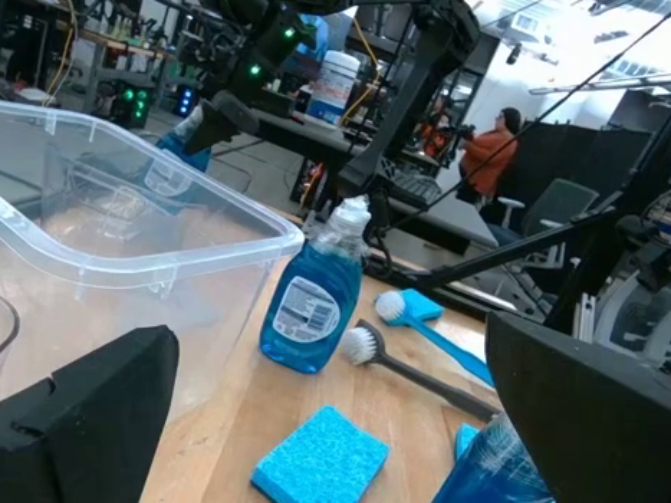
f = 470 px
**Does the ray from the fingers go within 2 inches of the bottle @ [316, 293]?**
no

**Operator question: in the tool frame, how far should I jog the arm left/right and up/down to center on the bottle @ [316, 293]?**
The sideways and vertical offset from the gripper's axis to the bottle @ [316, 293] is 18 millimeters to the right and 120 millimeters down.

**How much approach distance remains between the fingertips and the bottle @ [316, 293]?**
Along the tool axis, the bottle @ [316, 293] sits beyond the tool tip by 273 millimeters.

